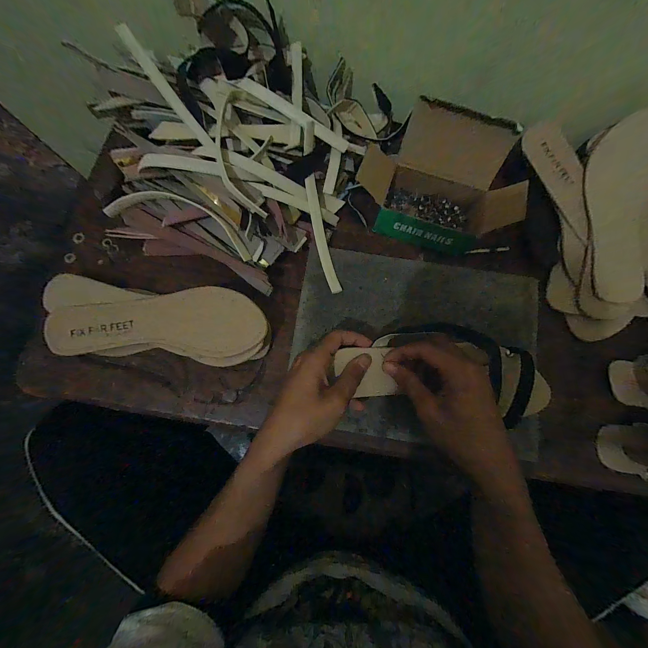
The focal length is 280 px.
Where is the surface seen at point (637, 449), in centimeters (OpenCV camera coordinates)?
(35.1, 14.0, 30.9)

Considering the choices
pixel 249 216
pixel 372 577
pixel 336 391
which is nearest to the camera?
pixel 336 391

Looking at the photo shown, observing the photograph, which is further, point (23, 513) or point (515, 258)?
point (515, 258)

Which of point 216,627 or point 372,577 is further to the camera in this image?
point 372,577

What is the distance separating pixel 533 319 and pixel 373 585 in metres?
0.380

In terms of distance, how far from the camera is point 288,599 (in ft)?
1.039

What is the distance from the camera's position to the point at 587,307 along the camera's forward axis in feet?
1.113

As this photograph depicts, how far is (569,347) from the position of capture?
13.62 inches

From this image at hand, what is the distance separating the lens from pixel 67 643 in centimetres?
27.4

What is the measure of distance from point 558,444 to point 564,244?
0.826ft

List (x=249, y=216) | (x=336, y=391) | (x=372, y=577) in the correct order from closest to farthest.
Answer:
(x=336, y=391) → (x=249, y=216) → (x=372, y=577)

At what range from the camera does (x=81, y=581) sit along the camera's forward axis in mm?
297

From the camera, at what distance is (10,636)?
0.793ft

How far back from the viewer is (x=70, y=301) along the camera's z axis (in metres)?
0.303

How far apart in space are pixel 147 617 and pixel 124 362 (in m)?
0.240

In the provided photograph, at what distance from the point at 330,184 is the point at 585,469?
45.2cm

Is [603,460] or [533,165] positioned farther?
[533,165]

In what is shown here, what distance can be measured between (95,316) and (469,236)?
45.5 cm

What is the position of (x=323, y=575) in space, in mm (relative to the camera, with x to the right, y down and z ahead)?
(-1, 311, 341)

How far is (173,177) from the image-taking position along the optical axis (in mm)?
318

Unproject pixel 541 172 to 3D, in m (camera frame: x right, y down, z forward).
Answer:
(0.278, -0.193, 0.352)

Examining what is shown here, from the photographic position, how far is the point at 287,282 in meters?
0.350

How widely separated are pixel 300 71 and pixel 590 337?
1.571 ft
